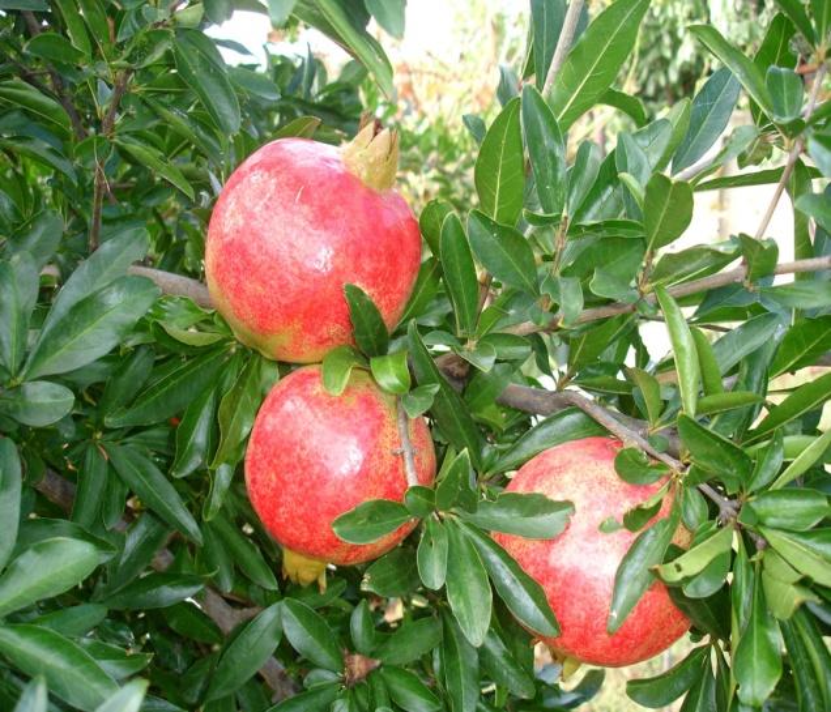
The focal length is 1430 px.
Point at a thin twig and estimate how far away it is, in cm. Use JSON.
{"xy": [791, 156], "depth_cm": 54.8}
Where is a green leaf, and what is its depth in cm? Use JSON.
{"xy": [444, 400], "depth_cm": 57.4}
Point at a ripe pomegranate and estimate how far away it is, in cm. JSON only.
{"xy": [310, 244], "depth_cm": 55.6}
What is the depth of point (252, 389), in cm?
61.4
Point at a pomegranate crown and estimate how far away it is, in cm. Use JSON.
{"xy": [373, 157], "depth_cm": 57.4}
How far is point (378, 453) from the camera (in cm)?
56.5
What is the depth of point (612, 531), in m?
0.537
